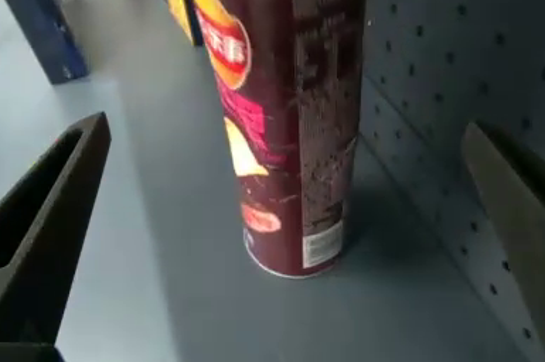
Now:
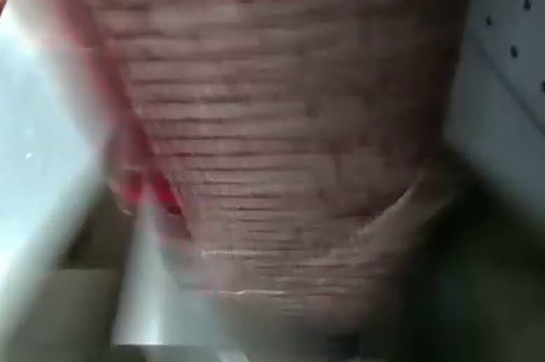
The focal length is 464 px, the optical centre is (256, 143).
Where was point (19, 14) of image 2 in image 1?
[1, 87]
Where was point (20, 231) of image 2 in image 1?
hidden
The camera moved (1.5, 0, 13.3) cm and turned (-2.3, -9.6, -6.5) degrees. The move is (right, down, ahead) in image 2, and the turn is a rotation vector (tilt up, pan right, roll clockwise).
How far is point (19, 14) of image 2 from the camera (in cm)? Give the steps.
Match in image 1: (1, 87)
Lens distortion: small
With the camera's turn undone = (1, 87) rotated by (2.3, 9.6, 6.5) degrees = (101, 50)
Shift in x = 101 - 19 = 82 px
Pixels from centre = 101 - 256 = -155 px
Depth = (focal length * move right - pixels from centre * move ahead) / shift = (464 * 1.5 - (-155) * 13.3) / 82 = (696 - (-2061.5)) / 82 = 2757.5 / 82 = 33.6 cm
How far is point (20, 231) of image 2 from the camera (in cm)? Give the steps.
Match in image 1: hidden, so can't triangulate
Depth ~ 20.8 cm
